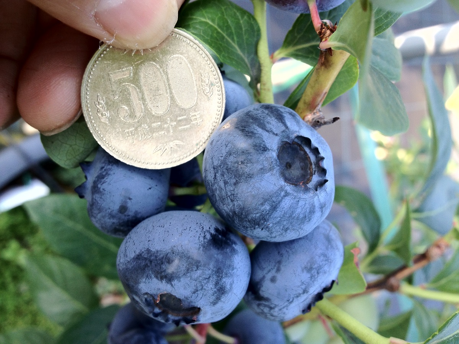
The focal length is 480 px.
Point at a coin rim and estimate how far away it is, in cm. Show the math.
Pixel: (156, 164)
Edge pixels: (86, 124), (224, 92)
Size in the image = sqrt((224 - 86)^2 + (124 - 92)^2) = 142 px
Real size: about 2.7 cm
Depth = focal length * real size / size in the image = 480 * 2.7 / 142 = 9.1 cm
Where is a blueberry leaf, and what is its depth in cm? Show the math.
Pixel: (437, 131)
Edge pixels: (425, 194), (426, 58)
Size in the image = sqrt((426 - 425)^2 + (194 - 58)^2) = 136 px
Real size: about 3.4 cm
Depth = focal length * real size / size in the image = 480 * 3.4 / 136 = 12.0 cm
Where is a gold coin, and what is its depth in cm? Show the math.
Pixel: (154, 101)
Edge pixels: (84, 112), (223, 91)
Size in the image = sqrt((223 - 84)^2 + (112 - 91)^2) = 141 px
Real size: about 2.8 cm
Depth = focal length * real size / size in the image = 480 * 2.8 / 141 = 9.5 cm
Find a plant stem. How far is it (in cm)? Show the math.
Pixel: (320, 82)
Edge pixels: (301, 117), (339, 50)
Size in the image = sqrt((339 - 301)^2 + (117 - 50)^2) = 77 px
Real size: about 1.3 cm
Depth = focal length * real size / size in the image = 480 * 1.3 / 77 = 8.1 cm
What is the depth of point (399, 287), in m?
0.128
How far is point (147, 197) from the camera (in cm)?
9.1
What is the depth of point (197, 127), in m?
0.095
